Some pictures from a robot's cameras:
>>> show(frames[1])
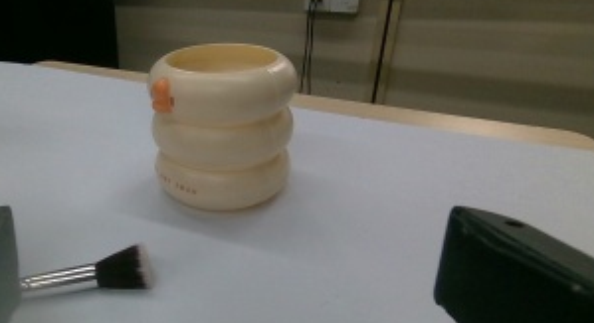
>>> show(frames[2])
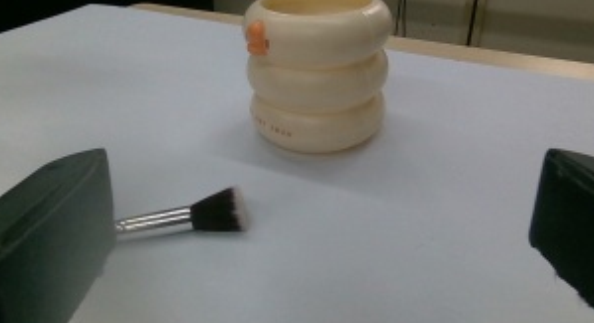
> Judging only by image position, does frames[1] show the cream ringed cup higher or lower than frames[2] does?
lower
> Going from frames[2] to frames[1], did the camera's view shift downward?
no
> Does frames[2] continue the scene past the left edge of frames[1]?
yes
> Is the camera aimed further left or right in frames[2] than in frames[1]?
left
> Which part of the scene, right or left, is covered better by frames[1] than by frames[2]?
right
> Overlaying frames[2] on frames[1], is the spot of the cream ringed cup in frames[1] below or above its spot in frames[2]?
below
